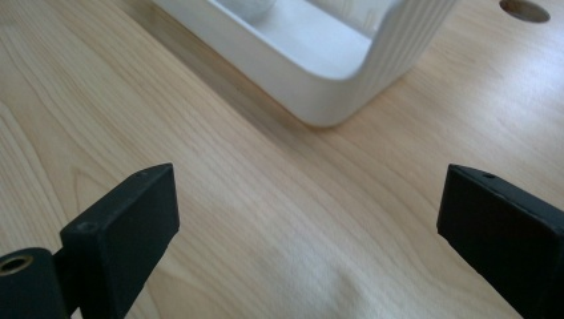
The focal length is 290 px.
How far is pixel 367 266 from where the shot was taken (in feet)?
0.469

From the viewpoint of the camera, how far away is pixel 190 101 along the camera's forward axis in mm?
196

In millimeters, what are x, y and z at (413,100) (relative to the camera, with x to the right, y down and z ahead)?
(97, -43, 212)

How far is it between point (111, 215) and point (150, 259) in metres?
0.020

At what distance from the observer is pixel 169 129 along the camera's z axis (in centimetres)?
18.2

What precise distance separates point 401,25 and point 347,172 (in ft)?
0.273

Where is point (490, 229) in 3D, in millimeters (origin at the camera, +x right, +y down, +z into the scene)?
(54, 18, 74)

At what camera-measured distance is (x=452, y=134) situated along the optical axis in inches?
7.71

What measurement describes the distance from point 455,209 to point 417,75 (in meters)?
0.175

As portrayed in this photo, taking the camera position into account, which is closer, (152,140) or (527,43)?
(152,140)

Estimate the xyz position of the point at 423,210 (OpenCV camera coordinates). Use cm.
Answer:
(8.0, 2.9, 16.2)

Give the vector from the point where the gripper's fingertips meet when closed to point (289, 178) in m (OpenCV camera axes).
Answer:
(-0.004, 0.005, 0.056)

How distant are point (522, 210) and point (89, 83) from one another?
240 mm

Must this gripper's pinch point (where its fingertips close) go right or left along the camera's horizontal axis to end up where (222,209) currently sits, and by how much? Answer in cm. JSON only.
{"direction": "left", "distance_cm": 4.0}

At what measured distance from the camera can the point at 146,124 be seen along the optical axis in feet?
0.600

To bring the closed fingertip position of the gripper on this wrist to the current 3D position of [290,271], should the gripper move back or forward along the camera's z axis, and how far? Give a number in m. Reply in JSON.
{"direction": "forward", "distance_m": 0.027}

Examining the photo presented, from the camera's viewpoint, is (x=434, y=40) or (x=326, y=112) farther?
(x=434, y=40)

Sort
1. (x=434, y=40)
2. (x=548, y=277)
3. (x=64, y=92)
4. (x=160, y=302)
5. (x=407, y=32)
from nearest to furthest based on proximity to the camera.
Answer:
(x=548, y=277)
(x=160, y=302)
(x=407, y=32)
(x=64, y=92)
(x=434, y=40)

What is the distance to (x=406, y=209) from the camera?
0.162 m

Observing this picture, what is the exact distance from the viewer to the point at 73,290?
0.058 metres

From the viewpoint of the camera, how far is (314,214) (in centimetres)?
15.7

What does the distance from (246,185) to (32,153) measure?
0.126m

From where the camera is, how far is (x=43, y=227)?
14.3 centimetres

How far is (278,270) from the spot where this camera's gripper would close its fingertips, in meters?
0.055

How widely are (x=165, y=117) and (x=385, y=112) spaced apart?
0.489ft

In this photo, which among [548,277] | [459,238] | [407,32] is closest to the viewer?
[548,277]

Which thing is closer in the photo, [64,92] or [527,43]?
[64,92]
